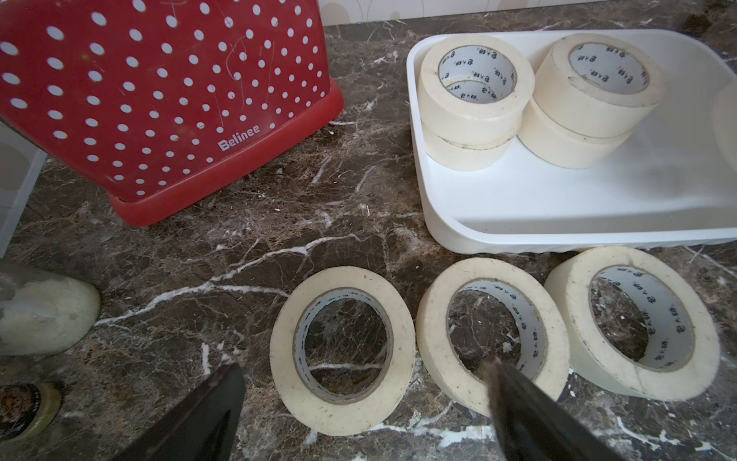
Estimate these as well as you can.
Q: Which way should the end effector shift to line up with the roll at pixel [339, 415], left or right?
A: I'd say left.
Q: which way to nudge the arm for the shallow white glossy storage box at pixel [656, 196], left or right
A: Right!
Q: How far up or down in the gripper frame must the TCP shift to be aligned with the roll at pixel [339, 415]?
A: Should be 4.2in down.
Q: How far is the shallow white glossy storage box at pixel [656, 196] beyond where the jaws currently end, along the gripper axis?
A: Around 8.7in to go.
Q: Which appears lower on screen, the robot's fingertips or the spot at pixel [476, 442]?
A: In the photo, the spot at pixel [476, 442] appears lower than the robot's fingertips.
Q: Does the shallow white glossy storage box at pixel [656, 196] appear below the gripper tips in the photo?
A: No.
